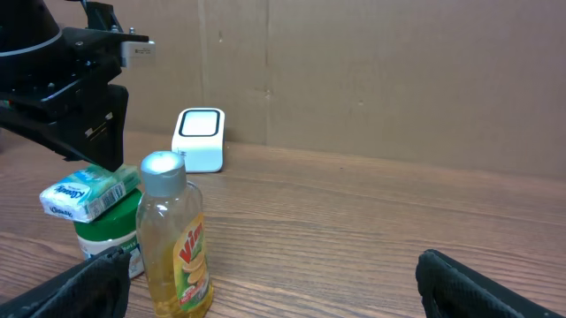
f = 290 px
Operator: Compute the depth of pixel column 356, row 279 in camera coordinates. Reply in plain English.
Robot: Pixel column 356, row 279 appears at a camera distance of 31.8 cm.
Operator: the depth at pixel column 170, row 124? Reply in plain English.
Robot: The image puts pixel column 170, row 124 at a depth of 69.4 cm.
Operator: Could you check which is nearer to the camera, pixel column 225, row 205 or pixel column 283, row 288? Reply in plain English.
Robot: Of the two, pixel column 225, row 205 and pixel column 283, row 288, the one nearest the camera is pixel column 283, row 288.
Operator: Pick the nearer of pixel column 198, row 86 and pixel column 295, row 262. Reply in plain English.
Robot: Between pixel column 198, row 86 and pixel column 295, row 262, the one that comes first in depth is pixel column 295, row 262.
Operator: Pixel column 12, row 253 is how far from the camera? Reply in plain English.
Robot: The camera depth at pixel column 12, row 253 is 33.6 cm.
